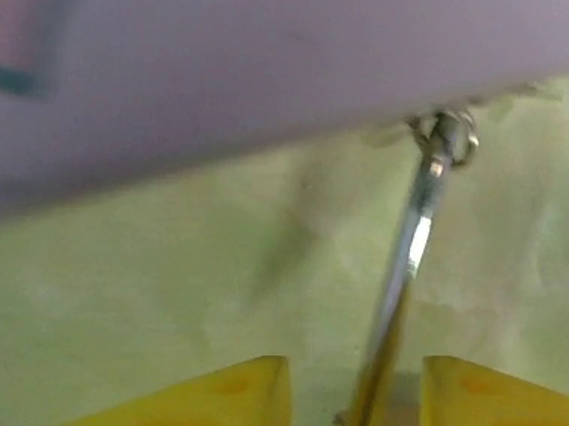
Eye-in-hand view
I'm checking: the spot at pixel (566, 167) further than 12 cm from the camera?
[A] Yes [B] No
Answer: [A]
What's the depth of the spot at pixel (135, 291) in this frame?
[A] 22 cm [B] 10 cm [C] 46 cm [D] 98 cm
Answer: [B]
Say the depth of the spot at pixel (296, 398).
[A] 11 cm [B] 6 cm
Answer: [A]
